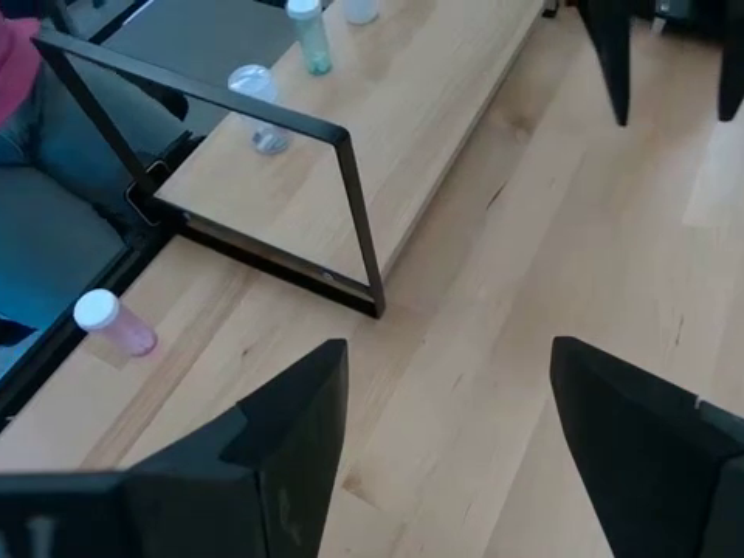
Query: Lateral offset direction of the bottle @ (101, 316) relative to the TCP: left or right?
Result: Relative to the gripper, the bottle @ (101, 316) is on the left.
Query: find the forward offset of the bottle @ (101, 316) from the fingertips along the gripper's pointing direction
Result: The fingertips would draw level with the bottle @ (101, 316) after a forward move of 7.7 inches.
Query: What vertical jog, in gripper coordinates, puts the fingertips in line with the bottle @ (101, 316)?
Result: The up/down offset of the bottle @ (101, 316) from the tool axis, in the gripper frame, is 3.2 inches down.
